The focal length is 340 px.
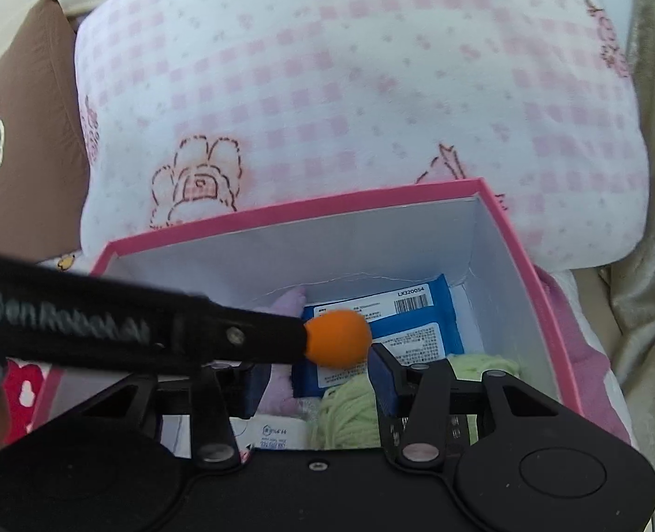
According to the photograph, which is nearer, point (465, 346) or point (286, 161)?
point (465, 346)

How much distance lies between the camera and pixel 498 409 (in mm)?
69

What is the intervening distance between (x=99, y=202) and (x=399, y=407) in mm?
344

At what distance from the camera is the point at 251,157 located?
0.883ft

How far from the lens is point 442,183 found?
206 millimetres

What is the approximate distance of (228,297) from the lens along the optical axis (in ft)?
0.952

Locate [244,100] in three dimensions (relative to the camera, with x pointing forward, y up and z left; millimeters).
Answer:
(260, 138, 68)

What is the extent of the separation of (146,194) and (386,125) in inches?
8.67

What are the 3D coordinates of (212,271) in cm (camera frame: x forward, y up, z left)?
(26.4, -0.4, 9.0)

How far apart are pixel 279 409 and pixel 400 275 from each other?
13.7 centimetres

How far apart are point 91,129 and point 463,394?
0.402 m

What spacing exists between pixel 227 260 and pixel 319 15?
0.214 meters

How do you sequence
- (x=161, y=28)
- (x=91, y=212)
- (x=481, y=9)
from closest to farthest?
(x=481, y=9) → (x=161, y=28) → (x=91, y=212)

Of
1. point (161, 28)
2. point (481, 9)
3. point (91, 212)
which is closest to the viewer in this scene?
point (481, 9)

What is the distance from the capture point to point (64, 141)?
318 mm

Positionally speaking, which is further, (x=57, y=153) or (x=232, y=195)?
(x=57, y=153)

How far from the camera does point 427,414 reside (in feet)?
0.235

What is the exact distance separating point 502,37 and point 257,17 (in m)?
0.204

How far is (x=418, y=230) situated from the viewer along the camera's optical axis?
0.765 feet

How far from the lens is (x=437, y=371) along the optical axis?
99 millimetres

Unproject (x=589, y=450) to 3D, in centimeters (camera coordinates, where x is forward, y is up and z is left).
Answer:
(4.5, -3.4, -5.0)

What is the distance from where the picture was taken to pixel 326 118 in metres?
0.256

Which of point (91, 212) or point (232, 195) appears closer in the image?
point (232, 195)
